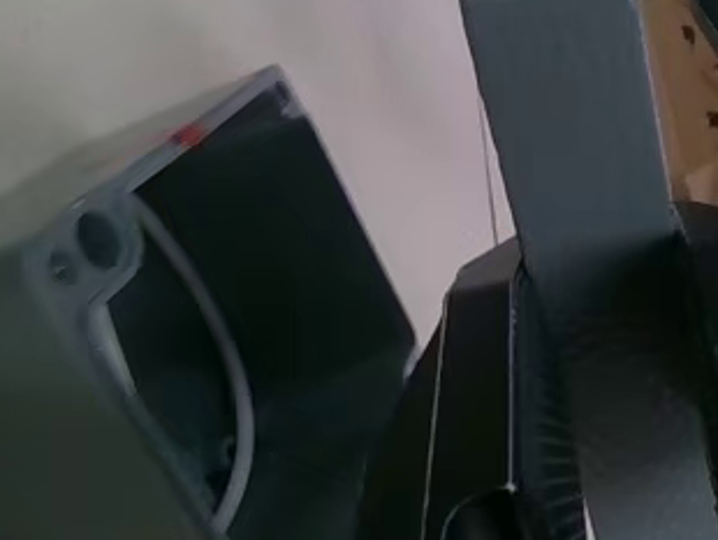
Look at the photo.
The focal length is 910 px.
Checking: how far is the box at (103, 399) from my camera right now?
~10.8 centimeters
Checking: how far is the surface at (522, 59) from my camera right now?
~7.8 centimeters
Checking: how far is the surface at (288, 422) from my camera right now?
~18.8 centimeters
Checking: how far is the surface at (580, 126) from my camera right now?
~8.0 centimeters
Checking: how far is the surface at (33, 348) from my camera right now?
~10.8 centimeters
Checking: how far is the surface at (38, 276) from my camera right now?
~10.5 centimeters
